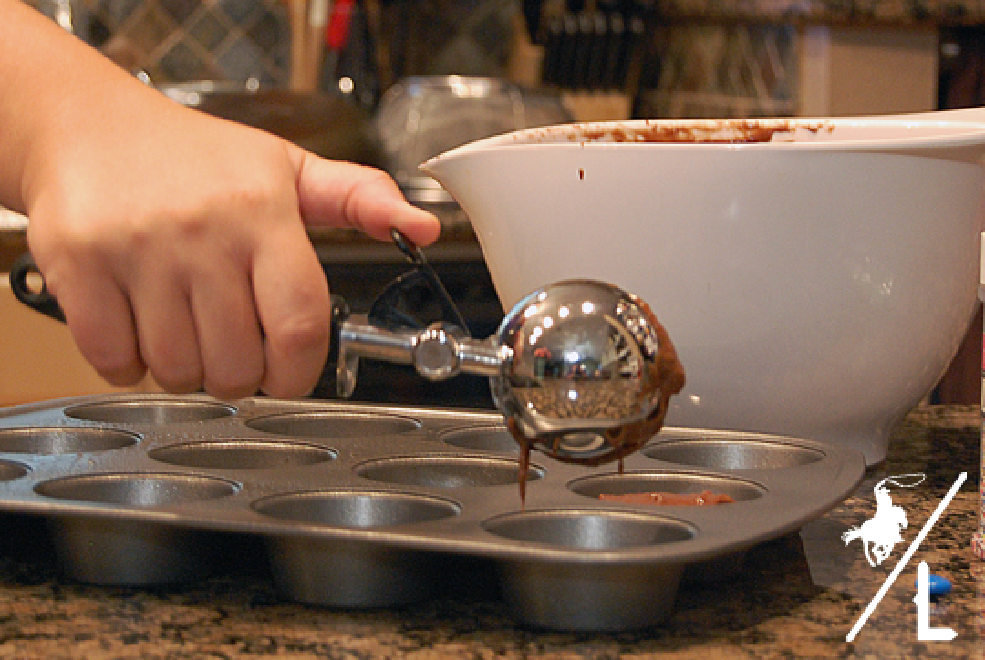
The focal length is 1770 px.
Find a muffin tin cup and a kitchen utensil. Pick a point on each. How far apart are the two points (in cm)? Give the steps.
Muffin tin cup: at (132, 551), depth: about 53.2 cm
Kitchen utensil: at (531, 361), depth: about 50.9 cm
Difference in the image plane: about 13.3 cm
Depth difference = 53.2 - 50.9 = 2.3 cm
Total distance = sqrt(difference in the image plane^2 + depth difference^2) = sqrt(13.3^2 + 2.3^2) = 13.5 cm
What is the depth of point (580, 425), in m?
0.51
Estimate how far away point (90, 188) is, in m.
0.55
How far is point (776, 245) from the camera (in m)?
0.65
